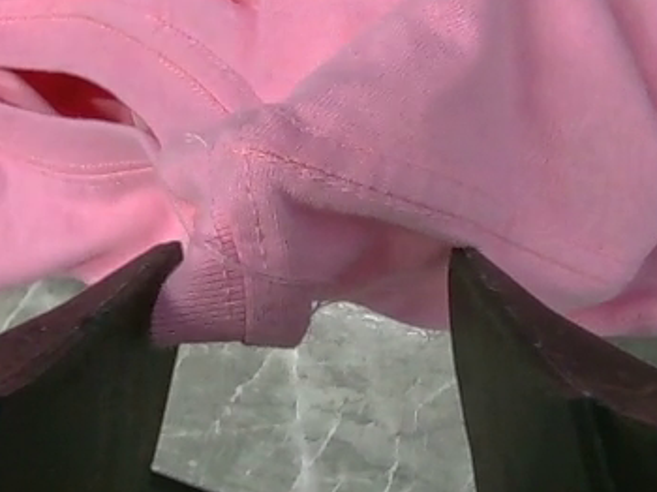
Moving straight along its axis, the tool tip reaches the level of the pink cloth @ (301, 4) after 48mm.
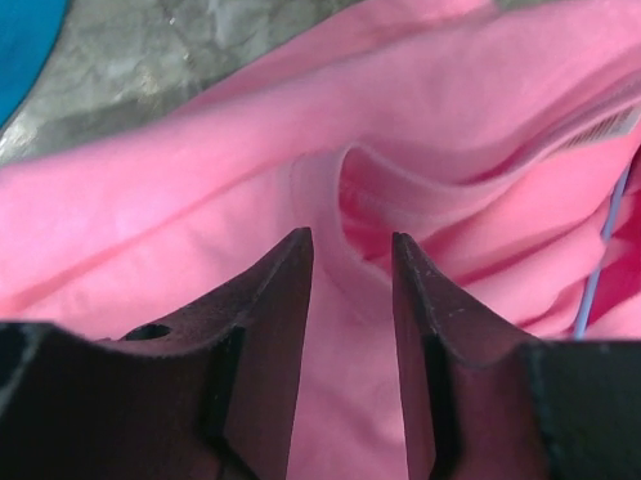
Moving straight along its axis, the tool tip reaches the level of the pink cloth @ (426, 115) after 54mm.
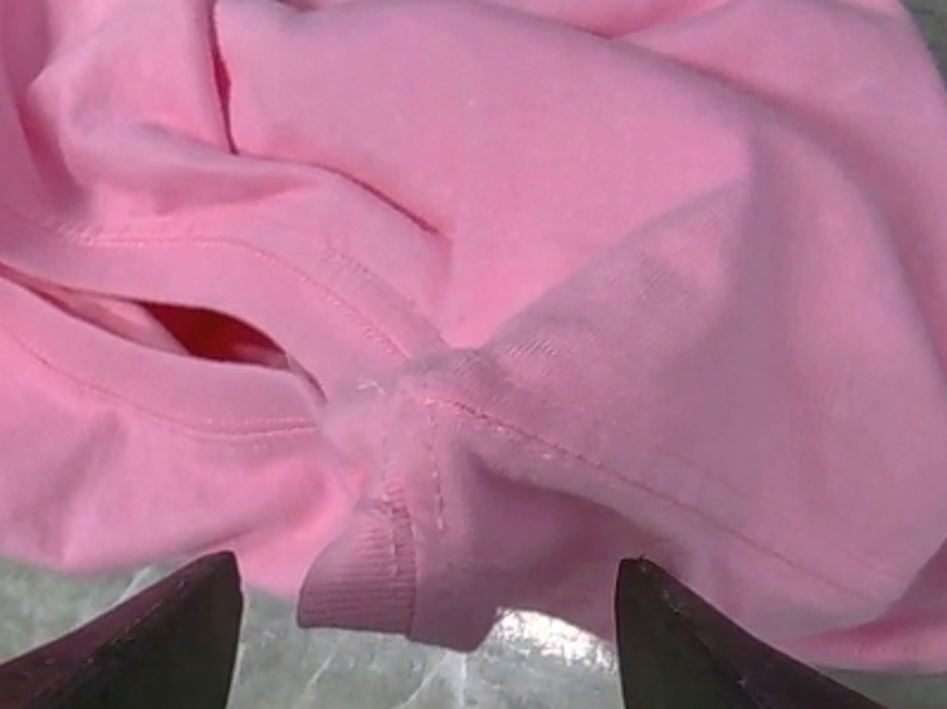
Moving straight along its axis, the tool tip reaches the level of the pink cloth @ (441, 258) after 62mm.
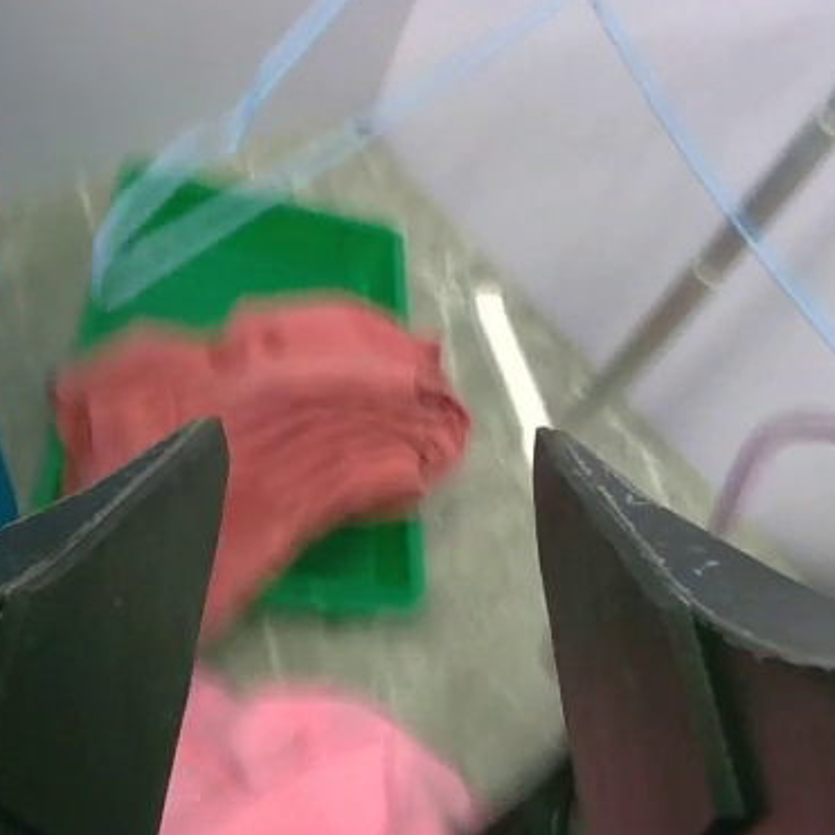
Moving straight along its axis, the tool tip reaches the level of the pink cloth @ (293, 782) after 29mm.
